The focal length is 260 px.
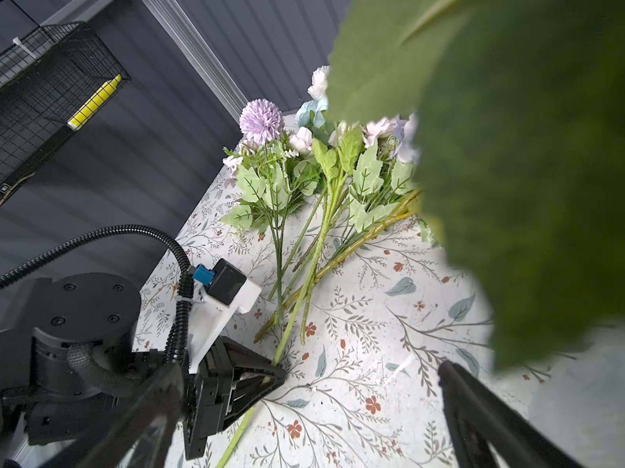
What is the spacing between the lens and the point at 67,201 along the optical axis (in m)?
0.52

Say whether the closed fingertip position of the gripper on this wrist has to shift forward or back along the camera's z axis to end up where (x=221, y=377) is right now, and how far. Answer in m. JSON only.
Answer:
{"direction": "forward", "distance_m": 0.135}

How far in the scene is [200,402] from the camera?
0.22 m

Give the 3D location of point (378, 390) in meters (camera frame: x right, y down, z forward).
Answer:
(0.064, 0.143, 0.259)

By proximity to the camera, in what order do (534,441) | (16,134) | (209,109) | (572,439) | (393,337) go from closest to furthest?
(534,441)
(572,439)
(393,337)
(16,134)
(209,109)

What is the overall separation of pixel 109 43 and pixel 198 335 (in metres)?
0.63

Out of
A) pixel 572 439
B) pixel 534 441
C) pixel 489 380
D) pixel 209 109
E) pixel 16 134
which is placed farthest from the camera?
pixel 209 109

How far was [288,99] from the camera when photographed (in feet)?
2.28

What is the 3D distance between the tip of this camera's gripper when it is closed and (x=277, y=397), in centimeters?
24.9

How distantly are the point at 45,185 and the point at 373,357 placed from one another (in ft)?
2.10

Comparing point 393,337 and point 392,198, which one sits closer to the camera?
point 393,337

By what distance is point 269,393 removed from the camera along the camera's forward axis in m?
0.29

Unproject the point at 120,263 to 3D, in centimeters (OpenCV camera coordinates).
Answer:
(-43.9, 6.3, 60.4)

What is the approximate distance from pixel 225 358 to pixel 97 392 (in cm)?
9.5

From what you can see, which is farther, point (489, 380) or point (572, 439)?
point (489, 380)

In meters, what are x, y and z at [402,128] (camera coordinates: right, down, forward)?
(0.098, -0.109, 0.286)

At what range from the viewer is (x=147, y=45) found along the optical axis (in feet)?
1.93

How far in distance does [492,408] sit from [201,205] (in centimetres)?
67.3

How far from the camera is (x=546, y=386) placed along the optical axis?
0.667 feet

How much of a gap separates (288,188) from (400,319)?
0.23 m

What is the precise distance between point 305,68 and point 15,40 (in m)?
0.51

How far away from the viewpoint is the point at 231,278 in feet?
0.81

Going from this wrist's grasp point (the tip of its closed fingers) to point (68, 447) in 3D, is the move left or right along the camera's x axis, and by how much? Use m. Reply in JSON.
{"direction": "left", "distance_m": 0.056}

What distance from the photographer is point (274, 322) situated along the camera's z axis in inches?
13.57

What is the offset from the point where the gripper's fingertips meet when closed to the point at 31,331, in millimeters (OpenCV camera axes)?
(-165, 6, 60)

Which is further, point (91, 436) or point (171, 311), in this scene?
point (171, 311)

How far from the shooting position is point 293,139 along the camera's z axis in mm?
384
